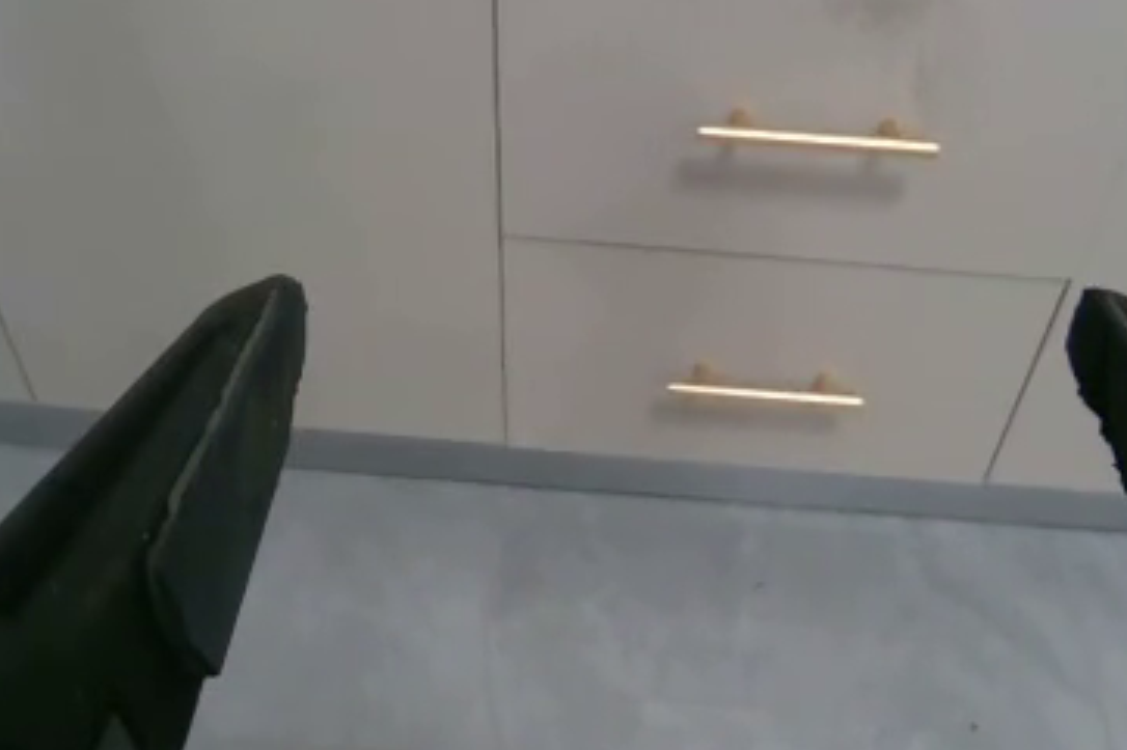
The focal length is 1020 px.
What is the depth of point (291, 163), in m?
0.620
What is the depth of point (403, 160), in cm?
61.4
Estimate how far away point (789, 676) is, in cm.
75.2
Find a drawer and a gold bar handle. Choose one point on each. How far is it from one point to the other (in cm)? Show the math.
Drawer: pixel (919, 340), depth ≈ 67.9 cm
Gold bar handle: pixel (739, 132), depth ≈ 57.1 cm
Offset in the image plane ≈ 17.8 cm
Depth offset = 67.9 - 57.1 = 10.8 cm
Total distance = √(offset in the image plane² + depth offset²) = √(17.8² + 10.8²) = 20.8 cm
